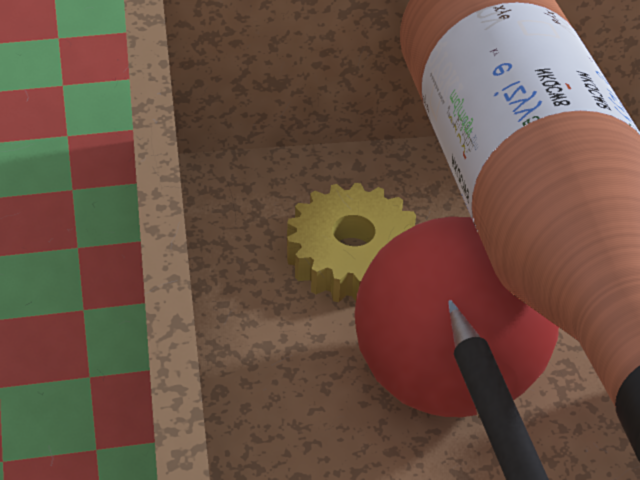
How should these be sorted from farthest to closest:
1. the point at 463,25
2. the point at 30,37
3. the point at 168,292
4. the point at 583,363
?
1. the point at 30,37
2. the point at 583,363
3. the point at 463,25
4. the point at 168,292

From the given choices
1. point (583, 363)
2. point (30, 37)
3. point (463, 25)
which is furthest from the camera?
point (30, 37)

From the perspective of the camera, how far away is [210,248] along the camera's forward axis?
591 millimetres

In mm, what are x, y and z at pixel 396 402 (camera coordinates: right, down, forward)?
(27, 58, 543)

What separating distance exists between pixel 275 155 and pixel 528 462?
0.232 meters

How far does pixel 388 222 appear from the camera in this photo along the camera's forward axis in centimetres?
58.5

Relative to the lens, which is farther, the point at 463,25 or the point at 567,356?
the point at 567,356

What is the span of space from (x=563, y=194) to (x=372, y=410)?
0.135m

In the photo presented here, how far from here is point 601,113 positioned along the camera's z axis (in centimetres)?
46.7

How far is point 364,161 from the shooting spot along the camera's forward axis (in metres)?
0.626

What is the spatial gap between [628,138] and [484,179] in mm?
45

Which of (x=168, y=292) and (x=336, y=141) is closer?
(x=168, y=292)

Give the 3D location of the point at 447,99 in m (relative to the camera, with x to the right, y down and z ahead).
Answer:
(0.043, -0.047, 0.509)

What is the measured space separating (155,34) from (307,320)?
131 mm

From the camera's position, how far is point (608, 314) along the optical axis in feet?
1.354

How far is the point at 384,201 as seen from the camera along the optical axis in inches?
23.33

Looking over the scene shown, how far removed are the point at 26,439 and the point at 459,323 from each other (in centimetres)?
16.2

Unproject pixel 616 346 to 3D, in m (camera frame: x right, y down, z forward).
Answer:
(0.080, 0.029, 0.405)

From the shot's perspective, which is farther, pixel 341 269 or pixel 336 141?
pixel 336 141

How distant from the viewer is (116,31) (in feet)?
2.241

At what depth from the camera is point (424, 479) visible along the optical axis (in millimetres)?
521

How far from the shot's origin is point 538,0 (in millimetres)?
533

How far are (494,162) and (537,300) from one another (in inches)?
1.86
